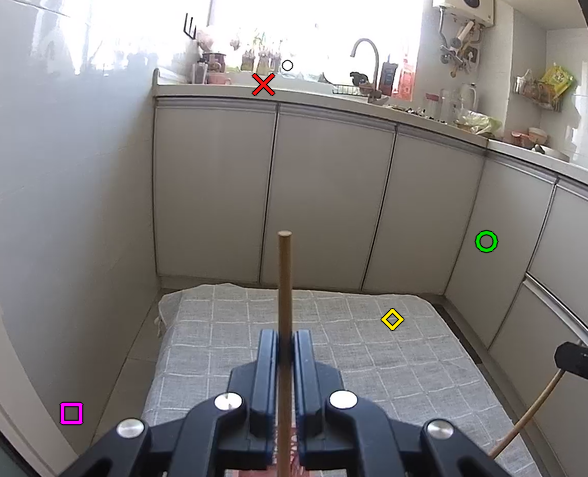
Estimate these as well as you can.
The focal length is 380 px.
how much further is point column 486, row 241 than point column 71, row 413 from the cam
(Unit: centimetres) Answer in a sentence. The distance from the camera to point column 486, row 241 minus the distance to point column 71, row 413 comes out to 53.5 cm.
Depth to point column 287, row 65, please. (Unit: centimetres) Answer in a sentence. The distance from the camera to point column 287, row 65 is 134.8 cm.
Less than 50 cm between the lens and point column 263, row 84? No.
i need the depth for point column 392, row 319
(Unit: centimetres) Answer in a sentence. Measured from the camera, point column 392, row 319 is 62.6 cm away.
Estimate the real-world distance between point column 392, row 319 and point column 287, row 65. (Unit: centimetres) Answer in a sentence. Going straight from point column 392, row 319 to point column 287, row 65 covers 125.3 cm.
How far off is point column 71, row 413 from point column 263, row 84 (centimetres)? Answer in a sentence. Measured in 3D, the distance from point column 263, row 84 to point column 71, row 413 is 142.3 cm.
